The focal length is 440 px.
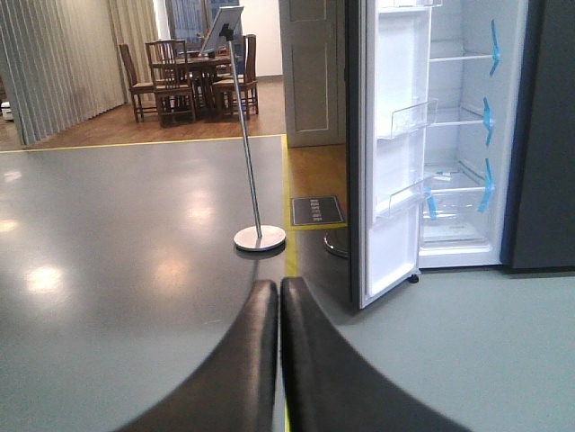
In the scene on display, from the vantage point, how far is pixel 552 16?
147.6 cm

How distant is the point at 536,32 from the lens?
152.8 centimetres

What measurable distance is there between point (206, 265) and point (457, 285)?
3.607 ft

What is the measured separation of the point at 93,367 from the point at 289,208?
153.4cm

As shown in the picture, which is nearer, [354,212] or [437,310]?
[354,212]

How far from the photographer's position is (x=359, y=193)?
145.1 centimetres

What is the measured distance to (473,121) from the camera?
73.46 inches

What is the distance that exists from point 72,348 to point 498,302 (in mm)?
1529

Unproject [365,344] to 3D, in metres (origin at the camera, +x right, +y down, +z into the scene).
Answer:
(0.299, 0.493, 1.504)

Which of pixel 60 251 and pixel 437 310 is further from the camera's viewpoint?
pixel 60 251

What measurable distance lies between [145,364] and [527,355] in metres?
1.221

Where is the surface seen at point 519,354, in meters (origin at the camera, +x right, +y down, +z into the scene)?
(0.743, 0.478, 1.371)

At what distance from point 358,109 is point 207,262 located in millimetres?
1113

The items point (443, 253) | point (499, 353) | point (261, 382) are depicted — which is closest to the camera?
point (261, 382)

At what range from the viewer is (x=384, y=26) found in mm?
1348

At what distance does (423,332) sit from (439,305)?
0.578ft

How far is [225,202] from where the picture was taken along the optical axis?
2923 mm

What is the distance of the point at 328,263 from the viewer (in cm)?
205.5

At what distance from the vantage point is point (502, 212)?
1.798m

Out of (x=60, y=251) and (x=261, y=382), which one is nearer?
(x=261, y=382)

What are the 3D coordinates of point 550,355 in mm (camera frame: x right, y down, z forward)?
(856, 494, 1401)

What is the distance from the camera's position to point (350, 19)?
133.0cm

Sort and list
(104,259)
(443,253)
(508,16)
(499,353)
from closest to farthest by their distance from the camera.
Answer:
(499,353)
(508,16)
(443,253)
(104,259)
